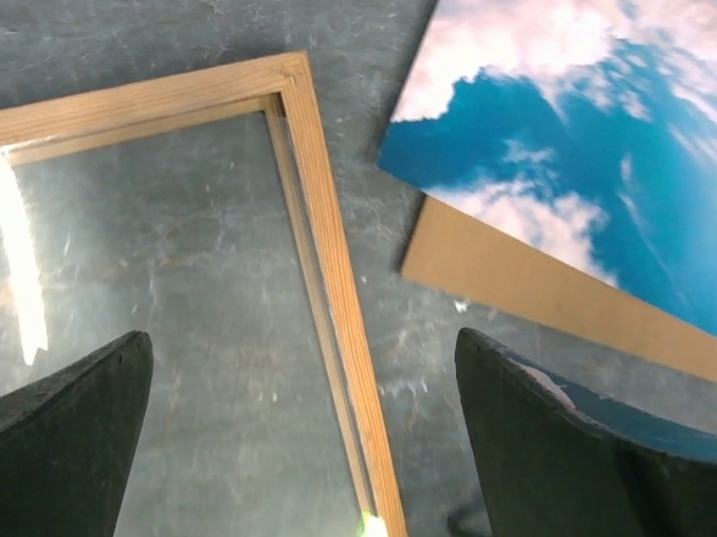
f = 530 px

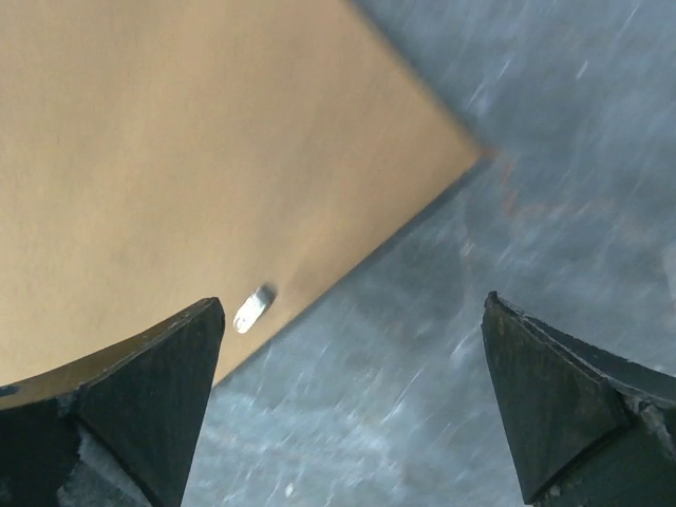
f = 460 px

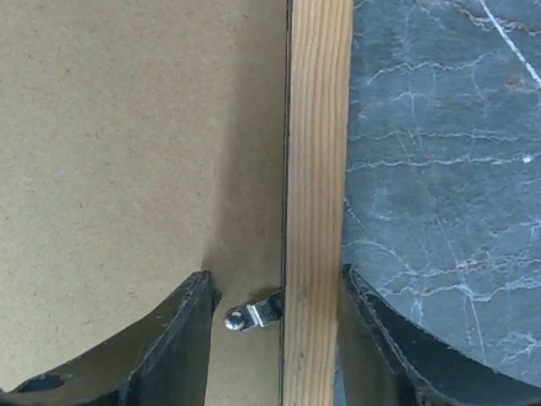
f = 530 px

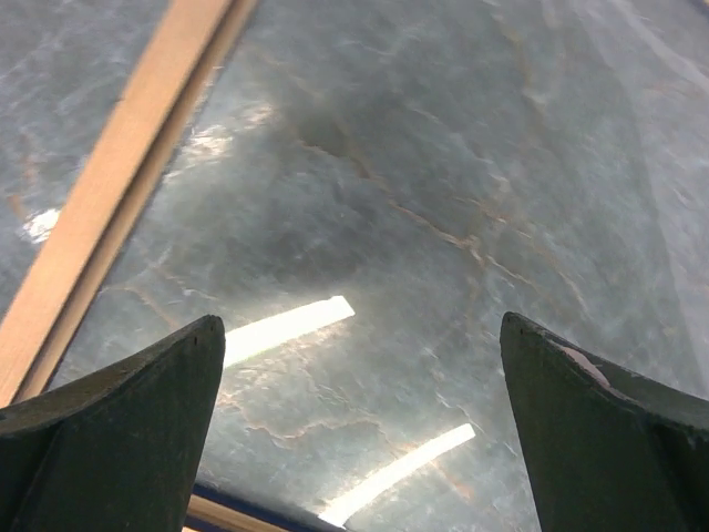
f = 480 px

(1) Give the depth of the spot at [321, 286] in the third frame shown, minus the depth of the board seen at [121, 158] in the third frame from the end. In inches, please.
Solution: -1.4
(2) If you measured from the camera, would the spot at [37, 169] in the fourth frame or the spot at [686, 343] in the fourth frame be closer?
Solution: spot at [37, 169] in the fourth frame
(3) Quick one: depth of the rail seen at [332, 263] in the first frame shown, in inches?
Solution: 10.3
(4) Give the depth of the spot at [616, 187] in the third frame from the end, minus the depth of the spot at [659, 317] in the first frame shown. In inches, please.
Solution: -7.9
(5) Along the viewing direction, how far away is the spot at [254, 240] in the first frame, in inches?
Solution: 9.9
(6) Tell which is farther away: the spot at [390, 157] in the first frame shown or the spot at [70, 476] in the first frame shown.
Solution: spot at [390, 157] in the first frame shown
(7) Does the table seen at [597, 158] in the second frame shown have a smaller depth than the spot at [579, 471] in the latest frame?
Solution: no
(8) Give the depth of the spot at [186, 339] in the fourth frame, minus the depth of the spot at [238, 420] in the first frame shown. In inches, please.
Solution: -5.7
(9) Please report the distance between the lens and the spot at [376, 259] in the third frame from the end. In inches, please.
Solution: 7.7
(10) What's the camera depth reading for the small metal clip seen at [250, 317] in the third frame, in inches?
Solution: 6.4
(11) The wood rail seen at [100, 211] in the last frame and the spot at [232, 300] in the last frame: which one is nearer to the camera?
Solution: wood rail seen at [100, 211] in the last frame
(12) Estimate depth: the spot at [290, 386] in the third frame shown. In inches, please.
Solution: 6.4
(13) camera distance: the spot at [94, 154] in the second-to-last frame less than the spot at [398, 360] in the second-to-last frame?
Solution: no
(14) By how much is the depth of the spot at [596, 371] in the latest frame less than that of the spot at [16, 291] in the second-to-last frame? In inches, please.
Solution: 2.5
